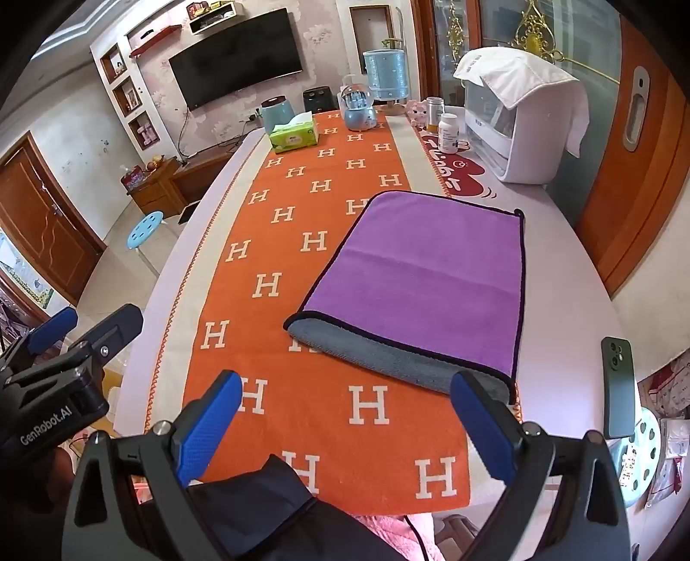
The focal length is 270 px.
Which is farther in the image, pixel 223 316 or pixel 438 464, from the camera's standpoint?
pixel 223 316

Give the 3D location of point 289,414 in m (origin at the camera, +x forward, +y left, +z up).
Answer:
(0.288, 0.068, -0.141)

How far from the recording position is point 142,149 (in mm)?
1818

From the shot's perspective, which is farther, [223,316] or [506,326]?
[223,316]

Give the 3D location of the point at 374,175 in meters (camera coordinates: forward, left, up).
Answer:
(0.534, -0.062, 0.265)

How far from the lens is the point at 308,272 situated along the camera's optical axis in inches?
16.00

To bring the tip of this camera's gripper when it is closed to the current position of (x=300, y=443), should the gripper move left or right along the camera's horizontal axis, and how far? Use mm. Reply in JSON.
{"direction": "left", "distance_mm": 54}

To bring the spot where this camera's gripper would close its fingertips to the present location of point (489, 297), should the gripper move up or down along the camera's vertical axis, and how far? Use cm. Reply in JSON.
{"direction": "up", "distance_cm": 3.5}

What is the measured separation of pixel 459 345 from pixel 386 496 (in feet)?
0.641

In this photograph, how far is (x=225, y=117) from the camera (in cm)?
183.5

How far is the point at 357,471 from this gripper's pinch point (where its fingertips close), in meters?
0.189

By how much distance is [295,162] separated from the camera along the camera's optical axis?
633 millimetres

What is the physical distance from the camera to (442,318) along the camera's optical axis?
1.057 ft

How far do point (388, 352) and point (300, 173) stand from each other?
0.495 metres

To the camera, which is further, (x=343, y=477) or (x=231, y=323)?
(x=231, y=323)

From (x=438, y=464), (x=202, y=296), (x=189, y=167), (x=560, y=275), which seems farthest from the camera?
(x=189, y=167)

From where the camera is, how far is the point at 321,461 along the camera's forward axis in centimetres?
25.2

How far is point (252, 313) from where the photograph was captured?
37.9 cm

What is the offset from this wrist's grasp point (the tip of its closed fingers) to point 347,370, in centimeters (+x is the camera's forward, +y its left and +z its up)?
(18.1, 0.0, -5.3)

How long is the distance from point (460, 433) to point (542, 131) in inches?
21.29

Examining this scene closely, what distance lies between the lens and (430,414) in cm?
26.3

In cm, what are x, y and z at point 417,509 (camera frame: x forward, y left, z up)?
(20.4, -7.5, -22.5)

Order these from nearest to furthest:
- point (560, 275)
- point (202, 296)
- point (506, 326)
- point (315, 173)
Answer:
point (506, 326)
point (560, 275)
point (202, 296)
point (315, 173)

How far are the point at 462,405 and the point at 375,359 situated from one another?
20.1 cm

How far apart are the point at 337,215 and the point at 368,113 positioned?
446 millimetres

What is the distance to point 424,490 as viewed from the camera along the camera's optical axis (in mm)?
215

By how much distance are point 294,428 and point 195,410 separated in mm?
227
